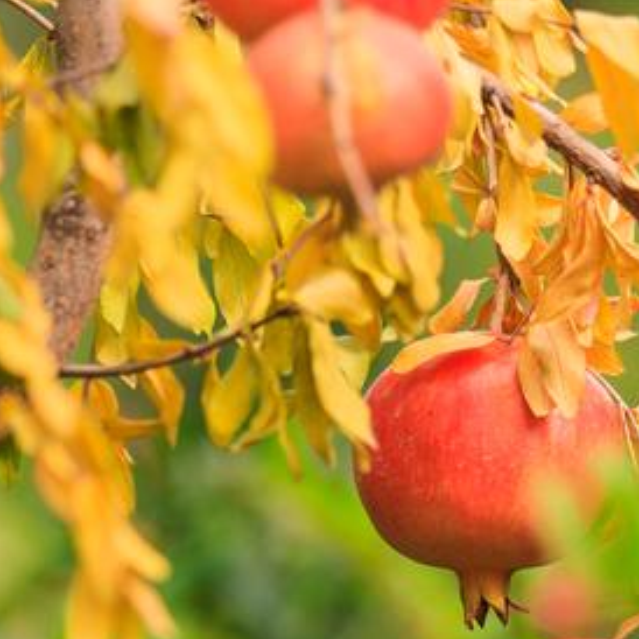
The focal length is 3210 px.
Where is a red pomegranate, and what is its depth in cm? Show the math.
Pixel: (476, 465)
Endpoints: (416, 558), (518, 341)
Size in the image = sqrt((518 - 416)**2 + (558 - 341)**2) = 240 px
Actual size ~ 7.9 cm
Distance from the camera = focal length * actual size / size in the image = 3210 * 7.9 / 240 = 105.7 cm
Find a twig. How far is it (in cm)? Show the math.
Pixel: (173, 355)
Endpoints: (66, 378), (295, 311)
Size in the image = sqrt((295 - 66)**2 + (378 - 311)**2) = 239 px
Actual size ~ 7.2 cm
Distance from the camera = focal length * actual size / size in the image = 3210 * 7.2 / 239 = 96.7 cm
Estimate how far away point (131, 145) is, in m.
0.903
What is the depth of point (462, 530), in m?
1.052
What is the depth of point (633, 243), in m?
1.066
